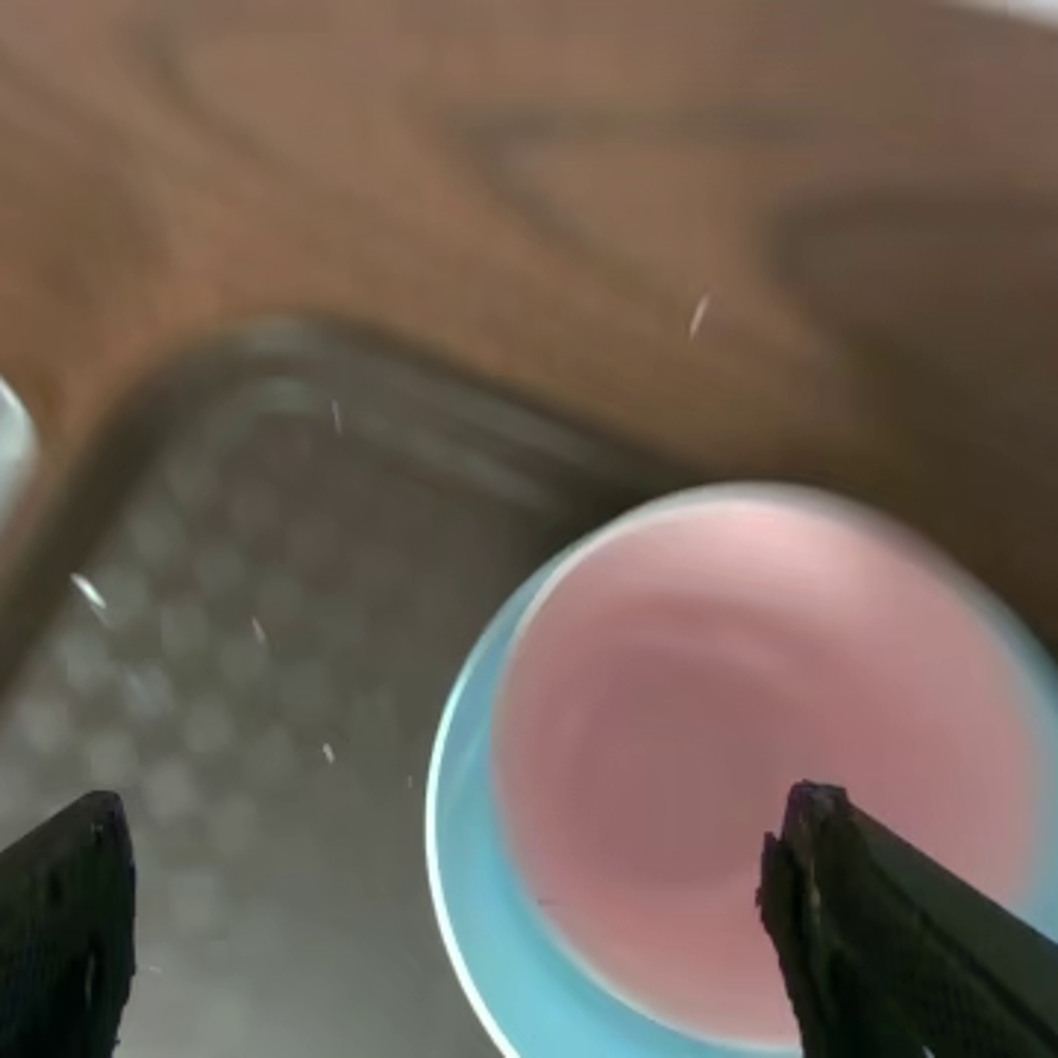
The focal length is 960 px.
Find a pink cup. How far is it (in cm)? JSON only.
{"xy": [759, 650], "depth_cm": 19.3}
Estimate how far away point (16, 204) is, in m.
0.29
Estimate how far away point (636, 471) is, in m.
0.24
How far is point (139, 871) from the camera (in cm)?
22.2
